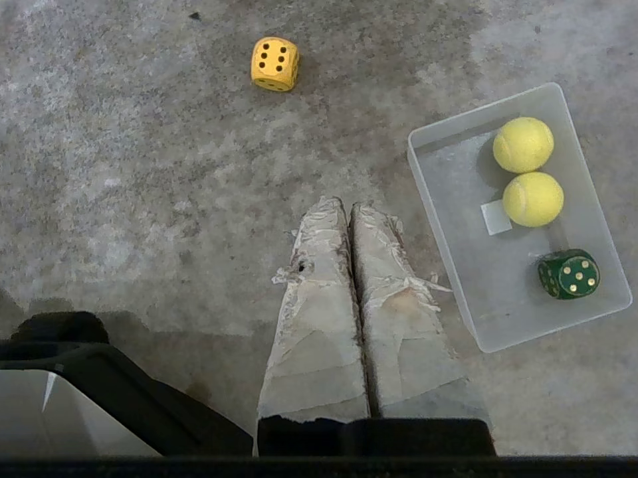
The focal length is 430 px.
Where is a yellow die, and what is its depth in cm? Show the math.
Location: (276, 62)
Edges: (251, 61), (297, 67)
Span in pixels = √((297 - 251)² + (67 - 61)²) = 46 px
Physical span ≈ 5.6 cm
Distance from the camera = focal length · physical span / span in pixels = 430 · 5.6 / 46 = 52.3 cm
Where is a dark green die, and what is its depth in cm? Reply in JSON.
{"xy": [568, 273], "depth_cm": 49.9}
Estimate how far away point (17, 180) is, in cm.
58.8
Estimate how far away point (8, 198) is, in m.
0.589
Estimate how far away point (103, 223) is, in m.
0.583
